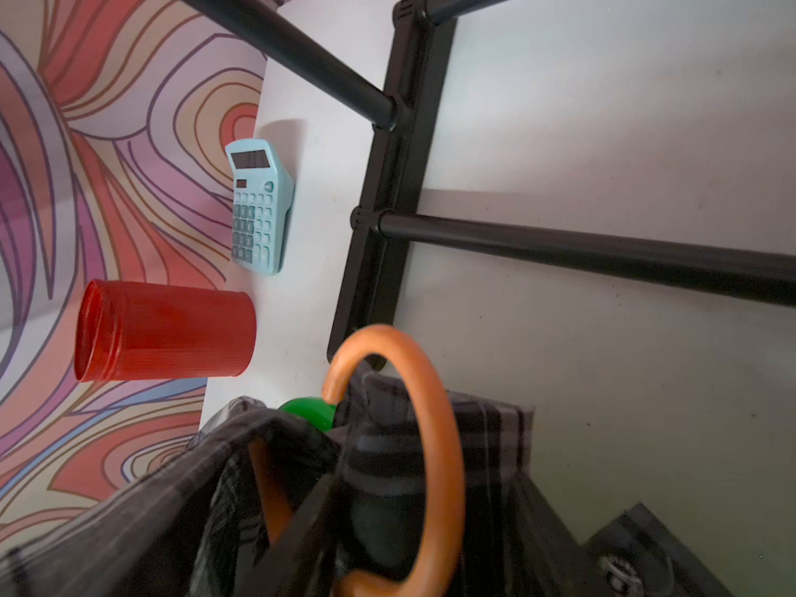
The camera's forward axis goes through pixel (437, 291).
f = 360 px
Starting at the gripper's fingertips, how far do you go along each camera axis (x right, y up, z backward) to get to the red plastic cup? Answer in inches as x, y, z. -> (-11.4, 0.4, -10.9)
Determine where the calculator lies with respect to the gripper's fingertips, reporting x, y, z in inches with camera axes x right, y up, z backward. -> (-7.6, 6.5, -12.7)
